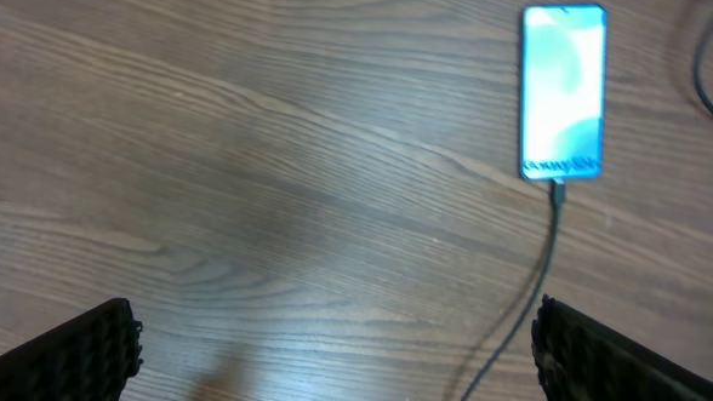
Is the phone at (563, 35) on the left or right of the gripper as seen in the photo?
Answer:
That's right.
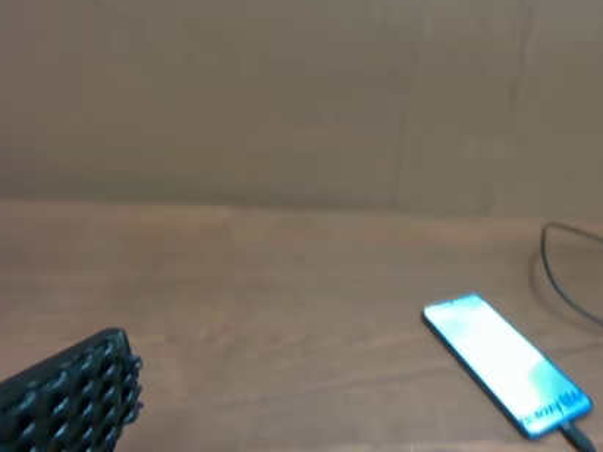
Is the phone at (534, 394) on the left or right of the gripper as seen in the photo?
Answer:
That's right.
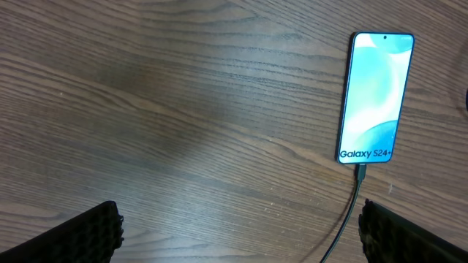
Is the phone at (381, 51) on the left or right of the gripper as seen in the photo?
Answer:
That's right.
